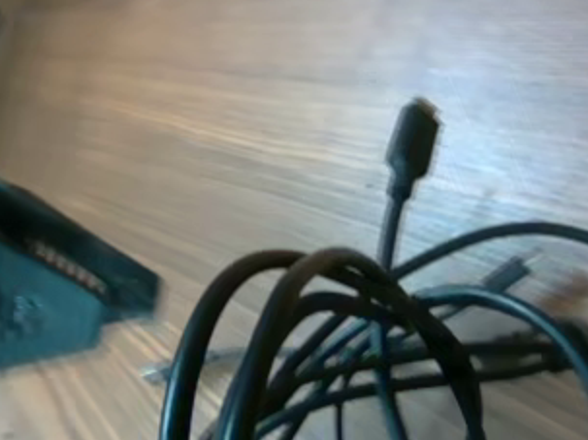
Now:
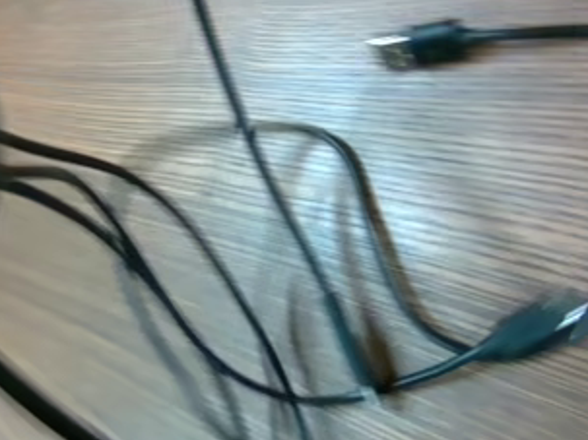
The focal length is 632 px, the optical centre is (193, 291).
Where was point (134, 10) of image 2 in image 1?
[313, 15]
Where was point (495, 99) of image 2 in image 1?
out of view
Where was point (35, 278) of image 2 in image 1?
[189, 252]
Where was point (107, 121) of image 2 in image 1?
[275, 115]
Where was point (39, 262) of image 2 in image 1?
[194, 238]
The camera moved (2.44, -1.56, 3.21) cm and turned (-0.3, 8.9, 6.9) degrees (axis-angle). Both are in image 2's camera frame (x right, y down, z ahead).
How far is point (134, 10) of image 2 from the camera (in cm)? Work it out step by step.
In image 1: (313, 15)
Lens distortion: small
With the camera's turn undone = (313, 15) rotated by (0.3, -8.9, -6.9) degrees = (180, 8)
Disparity in x = 180 - 134 = 46 px
Pixels from centre = 180 - 193 = -13 px
Depth = (focal length * move right - pixels from centre * move ahead) / disparity = (632 * 2.44 - (-13) * 3.21) / 46 = (1542.08 - (-41.73)) / 46 = 1583.81 / 46 = 34.4 cm
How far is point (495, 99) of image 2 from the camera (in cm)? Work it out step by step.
In image 1: out of view, so can't triangulate
Depth: about 19.9 cm
